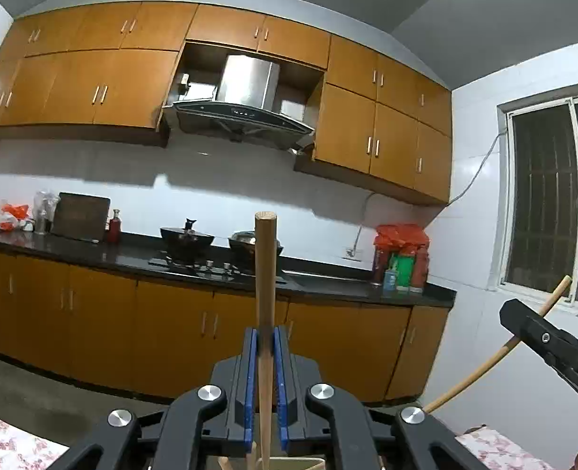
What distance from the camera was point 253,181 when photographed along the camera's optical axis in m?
1.948

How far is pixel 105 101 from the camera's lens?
1315 mm

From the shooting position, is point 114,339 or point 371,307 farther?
point 371,307

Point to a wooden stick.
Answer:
(265, 286)

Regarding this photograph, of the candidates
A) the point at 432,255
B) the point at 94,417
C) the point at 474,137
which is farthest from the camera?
the point at 432,255

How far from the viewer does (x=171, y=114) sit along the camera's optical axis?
1.474m

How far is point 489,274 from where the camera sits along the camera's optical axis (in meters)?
1.506

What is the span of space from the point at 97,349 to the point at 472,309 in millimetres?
2222

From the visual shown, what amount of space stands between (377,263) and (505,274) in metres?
0.963

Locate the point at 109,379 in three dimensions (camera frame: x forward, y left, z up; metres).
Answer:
(1.199, 0.952, -0.759)

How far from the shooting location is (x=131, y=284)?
122.7 cm

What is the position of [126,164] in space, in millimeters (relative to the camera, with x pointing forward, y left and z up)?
(1709, 1073, 502)

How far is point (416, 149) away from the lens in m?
1.869

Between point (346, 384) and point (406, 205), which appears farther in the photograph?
point (406, 205)

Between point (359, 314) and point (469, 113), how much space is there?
172.5 cm

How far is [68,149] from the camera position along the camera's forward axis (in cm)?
157.7

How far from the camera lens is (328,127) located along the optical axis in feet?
5.540

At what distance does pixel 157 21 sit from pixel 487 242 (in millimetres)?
2519
